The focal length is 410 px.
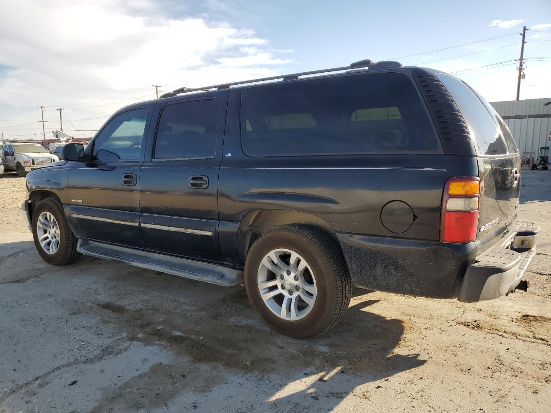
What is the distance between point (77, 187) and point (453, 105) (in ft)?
13.2

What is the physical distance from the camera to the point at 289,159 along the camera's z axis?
3.10 metres

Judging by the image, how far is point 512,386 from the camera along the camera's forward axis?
246cm

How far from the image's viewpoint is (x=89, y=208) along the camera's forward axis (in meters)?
4.53

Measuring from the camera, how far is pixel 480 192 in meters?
2.50

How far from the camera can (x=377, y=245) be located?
106 inches

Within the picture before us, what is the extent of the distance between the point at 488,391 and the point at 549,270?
9.84 ft

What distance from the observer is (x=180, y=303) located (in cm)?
391

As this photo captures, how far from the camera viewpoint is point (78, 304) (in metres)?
3.87

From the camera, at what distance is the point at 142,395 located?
2.43m

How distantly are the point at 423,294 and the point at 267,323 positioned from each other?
1244 millimetres

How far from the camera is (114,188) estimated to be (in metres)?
4.24

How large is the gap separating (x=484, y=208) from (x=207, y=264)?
2.27 m

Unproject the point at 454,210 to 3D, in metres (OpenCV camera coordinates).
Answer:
(1.07, 0.02, 2.44)

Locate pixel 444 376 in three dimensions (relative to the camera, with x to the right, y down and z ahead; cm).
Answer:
(108, 108, 260)

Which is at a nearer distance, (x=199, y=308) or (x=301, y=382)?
(x=301, y=382)

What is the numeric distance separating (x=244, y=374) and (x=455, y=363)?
142cm

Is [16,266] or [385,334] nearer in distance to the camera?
[385,334]

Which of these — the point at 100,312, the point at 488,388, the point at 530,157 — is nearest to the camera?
the point at 488,388

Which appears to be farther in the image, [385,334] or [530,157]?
[530,157]

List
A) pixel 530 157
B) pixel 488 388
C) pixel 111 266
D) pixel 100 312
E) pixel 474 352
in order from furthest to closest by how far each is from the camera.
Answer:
pixel 530 157 > pixel 111 266 > pixel 100 312 > pixel 474 352 > pixel 488 388

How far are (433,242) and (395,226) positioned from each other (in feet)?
0.81

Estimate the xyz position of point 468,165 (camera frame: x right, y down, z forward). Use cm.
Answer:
(115, -24, 243)
